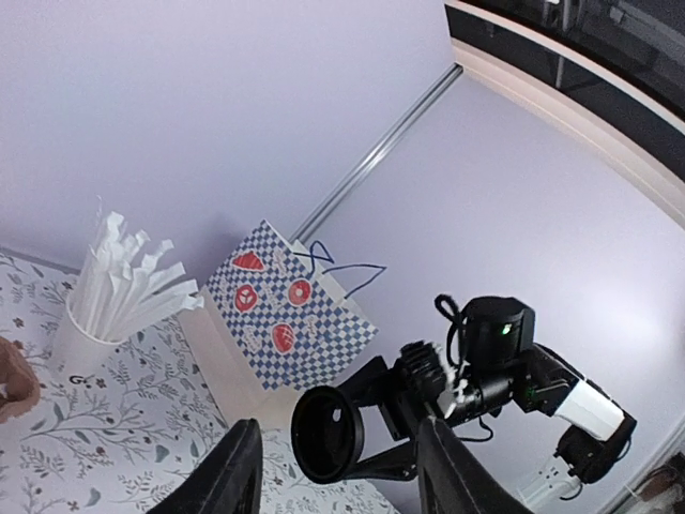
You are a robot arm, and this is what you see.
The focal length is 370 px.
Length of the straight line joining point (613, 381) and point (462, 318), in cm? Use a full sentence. Taking depth into account, point (613, 381) and point (462, 318) are 57.5 centimetres apart.
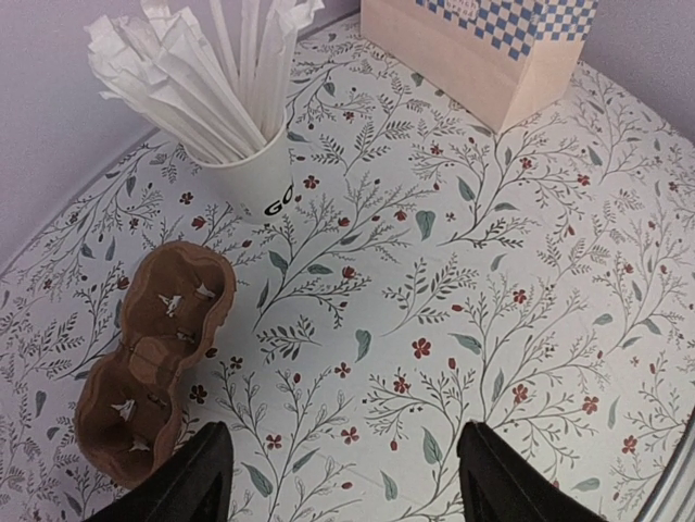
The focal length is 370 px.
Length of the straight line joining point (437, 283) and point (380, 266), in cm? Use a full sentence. Taking depth into account, point (437, 283) and point (380, 266) are 5.3 centimetres apart.
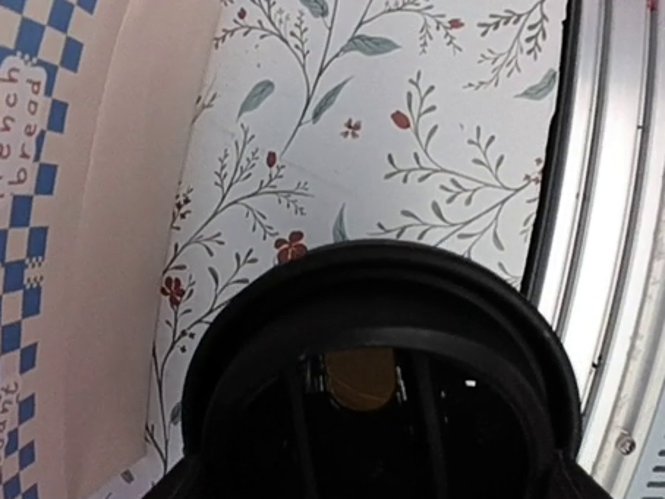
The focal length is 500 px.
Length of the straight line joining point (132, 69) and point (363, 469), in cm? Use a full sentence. Taking depth into account, point (132, 69) and point (363, 469) are 18.8 centimetres apart.
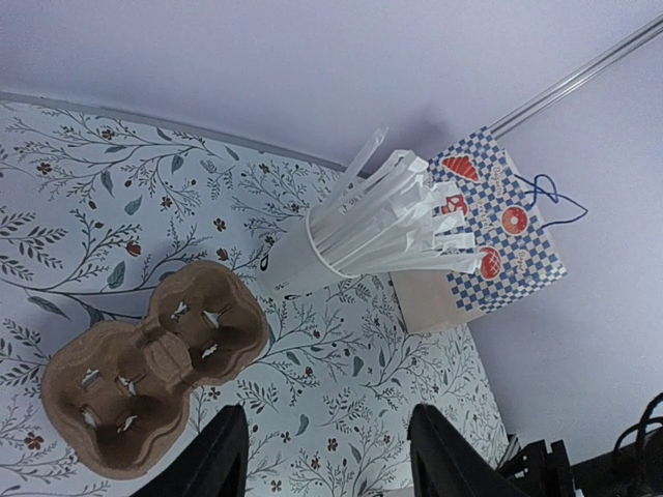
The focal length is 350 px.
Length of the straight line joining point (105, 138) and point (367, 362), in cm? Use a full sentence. Taking depth into account, point (105, 138) and point (367, 362) are 44.6 centimetres apart.
